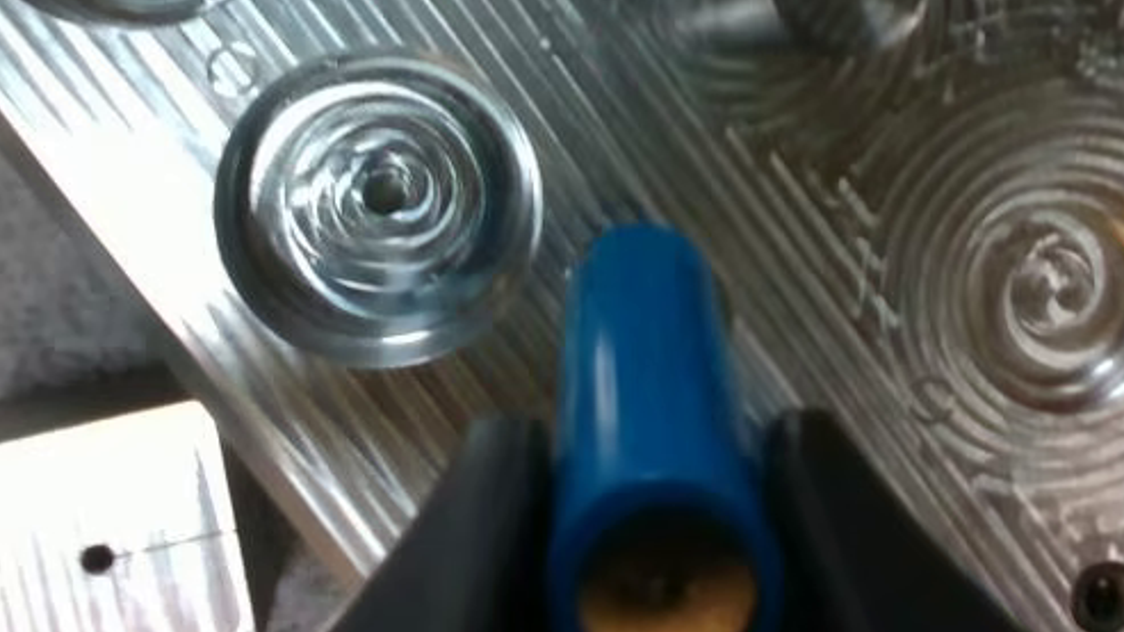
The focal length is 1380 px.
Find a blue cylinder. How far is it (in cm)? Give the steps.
Pixel: (648, 432)
Opposite edges: (559, 432), (746, 432)
Size in pixels = 746 - 559 = 187 px
Actual size ≈ 1.5 cm
Distance from the camera = focal length · actual size / size in pixels = 1380 · 1.5 / 187 = 11.1 cm
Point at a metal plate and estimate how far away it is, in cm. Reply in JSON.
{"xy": [999, 233], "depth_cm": 18.6}
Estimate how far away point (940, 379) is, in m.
0.185
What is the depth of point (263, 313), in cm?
17.4
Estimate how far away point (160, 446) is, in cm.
20.0
